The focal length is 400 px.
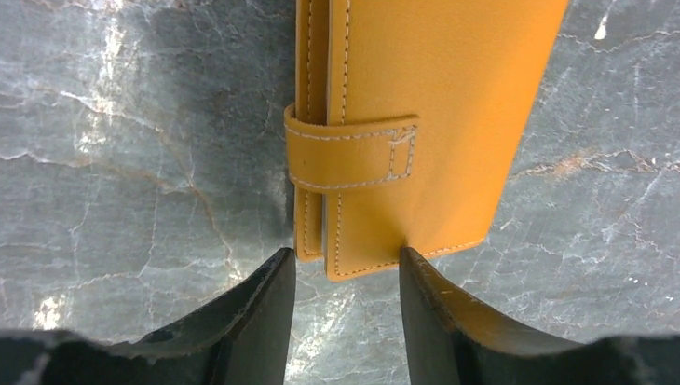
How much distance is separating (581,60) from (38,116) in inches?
6.82

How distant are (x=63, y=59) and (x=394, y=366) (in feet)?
0.681

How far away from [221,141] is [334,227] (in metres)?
0.044

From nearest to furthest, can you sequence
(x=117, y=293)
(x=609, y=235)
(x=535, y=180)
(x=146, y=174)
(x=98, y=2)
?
(x=98, y=2) < (x=146, y=174) < (x=117, y=293) < (x=535, y=180) < (x=609, y=235)

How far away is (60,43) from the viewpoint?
3.96 inches

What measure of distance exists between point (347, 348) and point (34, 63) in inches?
6.72

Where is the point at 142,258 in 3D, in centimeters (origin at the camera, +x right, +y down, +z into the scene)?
(-6.9, 2.3, 14.1)

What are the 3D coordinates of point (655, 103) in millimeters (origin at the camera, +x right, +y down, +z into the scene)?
(133, -38, 166)

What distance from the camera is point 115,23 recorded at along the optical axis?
0.101 metres

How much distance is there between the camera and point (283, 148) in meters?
0.132

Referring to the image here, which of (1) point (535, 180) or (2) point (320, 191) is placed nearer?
(2) point (320, 191)

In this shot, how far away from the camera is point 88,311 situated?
14.7cm

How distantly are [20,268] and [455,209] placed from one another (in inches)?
5.81

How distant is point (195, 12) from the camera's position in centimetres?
10.5

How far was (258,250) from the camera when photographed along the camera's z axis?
15.3 centimetres

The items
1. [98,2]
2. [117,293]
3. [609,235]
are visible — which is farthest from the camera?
[609,235]

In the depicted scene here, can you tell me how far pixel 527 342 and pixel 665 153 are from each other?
180 mm

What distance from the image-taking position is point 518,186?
171 mm

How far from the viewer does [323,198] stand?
4.88 inches

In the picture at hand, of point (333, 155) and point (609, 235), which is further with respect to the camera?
point (609, 235)

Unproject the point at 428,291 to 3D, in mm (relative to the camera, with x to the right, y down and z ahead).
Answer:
(21, 24, 96)

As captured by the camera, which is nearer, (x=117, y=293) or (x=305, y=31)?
(x=305, y=31)

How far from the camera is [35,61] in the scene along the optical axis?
0.101 metres
